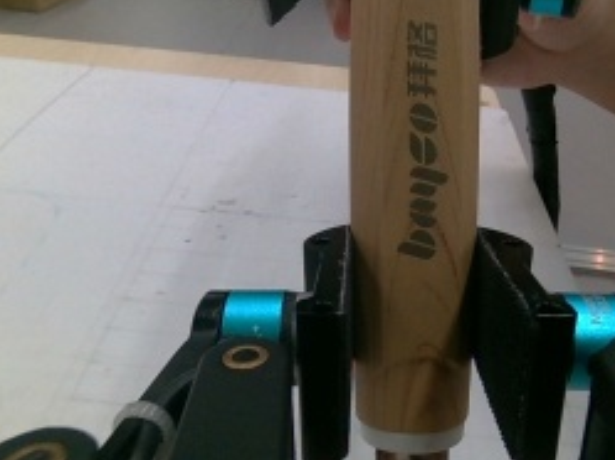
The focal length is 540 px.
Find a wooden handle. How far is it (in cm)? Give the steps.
Pixel: (413, 18)
Edges: (351, 201), (475, 201)
Apparent size = 475 − 351 = 124 px
Physical size ≈ 2.0 cm
Distance from the camera = focal length × physical size / apparent size = 540 × 2.0 / 124 = 8.7 cm
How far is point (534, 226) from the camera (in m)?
0.352
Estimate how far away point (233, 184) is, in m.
0.354
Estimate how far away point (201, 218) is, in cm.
32.3
